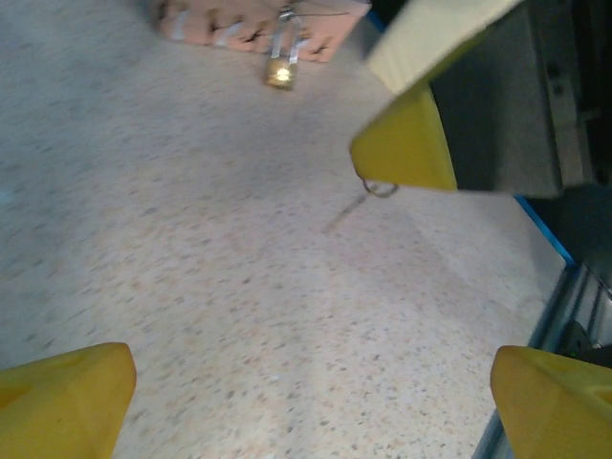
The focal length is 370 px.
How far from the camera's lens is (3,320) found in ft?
0.534

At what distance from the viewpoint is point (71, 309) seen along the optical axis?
0.180 m

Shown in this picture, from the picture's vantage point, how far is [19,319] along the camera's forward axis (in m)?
0.166

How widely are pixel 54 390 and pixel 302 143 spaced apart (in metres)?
0.317

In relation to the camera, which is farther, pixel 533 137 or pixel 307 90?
pixel 307 90

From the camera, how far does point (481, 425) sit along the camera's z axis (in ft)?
0.956

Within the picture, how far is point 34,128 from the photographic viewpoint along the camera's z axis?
21.8 centimetres

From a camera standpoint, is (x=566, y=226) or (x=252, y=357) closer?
(x=252, y=357)

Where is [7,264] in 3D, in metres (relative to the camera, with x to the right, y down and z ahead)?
(-0.142, 0.017, 0.175)

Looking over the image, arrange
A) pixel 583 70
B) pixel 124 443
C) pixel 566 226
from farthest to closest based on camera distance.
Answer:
pixel 566 226 > pixel 124 443 > pixel 583 70

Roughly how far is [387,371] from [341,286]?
0.070 metres

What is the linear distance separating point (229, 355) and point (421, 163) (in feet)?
0.498

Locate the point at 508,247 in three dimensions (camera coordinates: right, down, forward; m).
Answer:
(0.274, 0.025, 0.501)

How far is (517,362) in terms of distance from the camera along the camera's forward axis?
0.270ft

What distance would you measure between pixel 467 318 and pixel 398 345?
0.359ft

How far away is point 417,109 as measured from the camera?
0.116 metres

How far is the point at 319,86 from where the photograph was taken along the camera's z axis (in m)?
0.445
